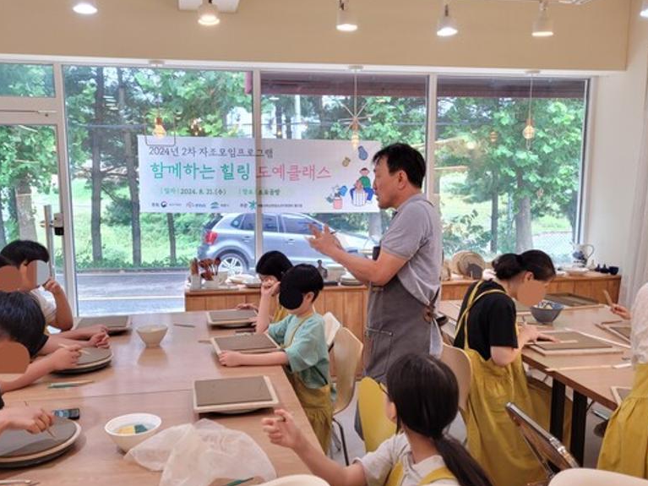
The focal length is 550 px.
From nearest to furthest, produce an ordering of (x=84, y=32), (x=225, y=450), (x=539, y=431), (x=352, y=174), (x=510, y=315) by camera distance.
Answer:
(x=225, y=450) < (x=539, y=431) < (x=510, y=315) < (x=84, y=32) < (x=352, y=174)

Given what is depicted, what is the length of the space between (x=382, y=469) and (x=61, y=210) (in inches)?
131

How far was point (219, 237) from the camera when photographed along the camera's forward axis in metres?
4.16

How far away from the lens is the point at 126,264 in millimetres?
4018

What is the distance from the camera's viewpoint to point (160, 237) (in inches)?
159

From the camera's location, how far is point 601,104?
4576 mm

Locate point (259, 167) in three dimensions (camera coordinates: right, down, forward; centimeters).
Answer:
(-48, -56, 412)

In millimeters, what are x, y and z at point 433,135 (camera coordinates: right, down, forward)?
(868, -848, 4396)

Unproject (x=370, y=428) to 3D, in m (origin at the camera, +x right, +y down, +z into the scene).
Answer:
(0.13, 0.52, 1.53)

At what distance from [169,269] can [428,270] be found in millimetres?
2516

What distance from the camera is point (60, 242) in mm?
3853

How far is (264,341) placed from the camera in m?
2.15

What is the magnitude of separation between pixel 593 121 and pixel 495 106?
0.89 m

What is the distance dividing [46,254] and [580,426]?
2.39 metres

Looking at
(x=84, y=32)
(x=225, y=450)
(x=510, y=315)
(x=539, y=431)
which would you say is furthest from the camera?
(x=84, y=32)

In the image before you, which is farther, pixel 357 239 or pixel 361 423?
pixel 357 239

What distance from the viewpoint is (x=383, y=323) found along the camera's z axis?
84.6 inches

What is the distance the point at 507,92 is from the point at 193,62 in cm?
247

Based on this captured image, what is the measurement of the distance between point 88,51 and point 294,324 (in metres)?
2.45

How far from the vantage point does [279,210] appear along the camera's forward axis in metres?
4.21

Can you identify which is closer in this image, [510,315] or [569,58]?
[510,315]

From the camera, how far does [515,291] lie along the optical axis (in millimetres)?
2211

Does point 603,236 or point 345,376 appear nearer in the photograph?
point 345,376
